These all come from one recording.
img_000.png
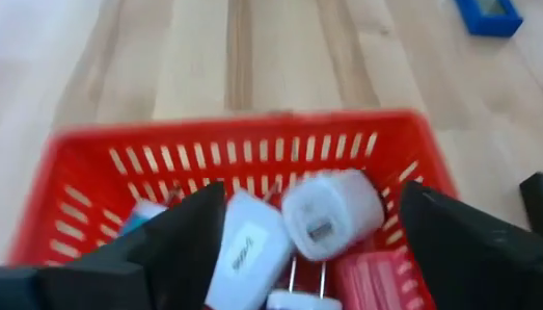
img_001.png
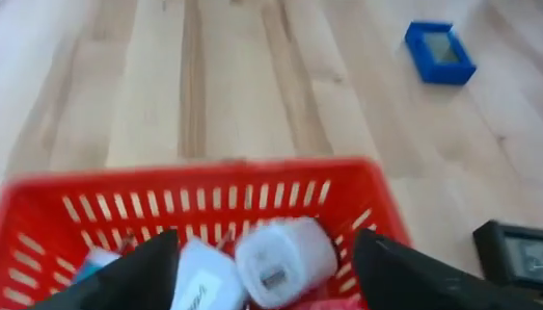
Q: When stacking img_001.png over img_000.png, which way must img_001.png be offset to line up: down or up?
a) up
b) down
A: a)
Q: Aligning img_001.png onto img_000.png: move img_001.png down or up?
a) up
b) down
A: a)
